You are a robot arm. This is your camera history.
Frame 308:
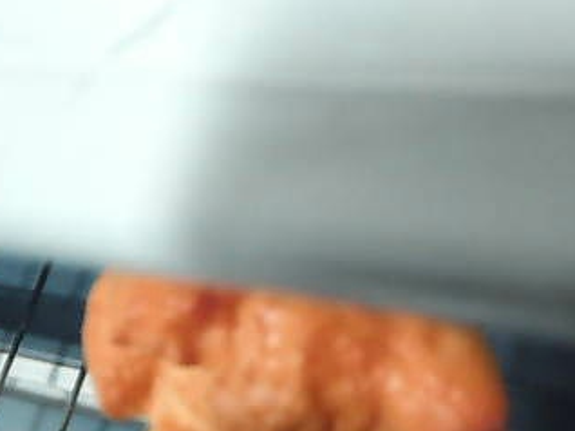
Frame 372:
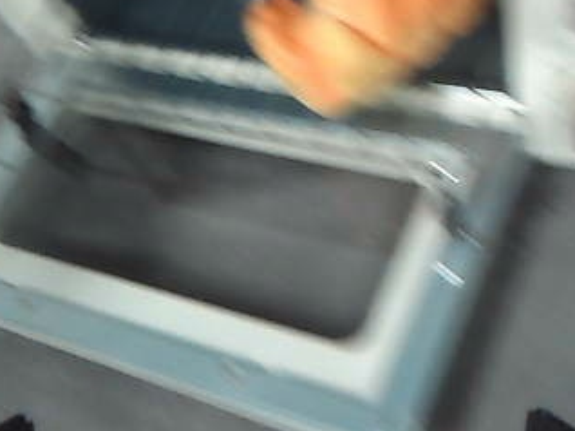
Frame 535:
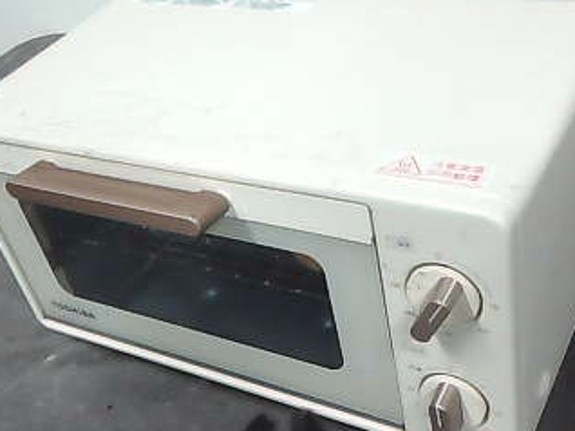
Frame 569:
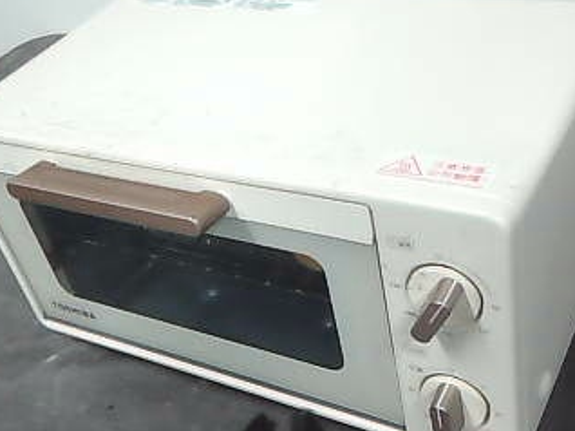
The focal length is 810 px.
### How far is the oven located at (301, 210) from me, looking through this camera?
It's about 39.6 cm away.

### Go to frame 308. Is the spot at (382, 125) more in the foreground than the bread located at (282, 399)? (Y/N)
Y

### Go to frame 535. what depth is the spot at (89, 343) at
62.4 cm from the camera.

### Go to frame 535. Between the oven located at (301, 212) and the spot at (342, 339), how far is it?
It comes to 9.0 cm.

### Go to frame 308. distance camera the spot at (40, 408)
27.1 cm, roughly.

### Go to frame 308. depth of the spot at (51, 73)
It's roughly 6.1 cm from the lens.

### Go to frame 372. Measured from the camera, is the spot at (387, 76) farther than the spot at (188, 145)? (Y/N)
N

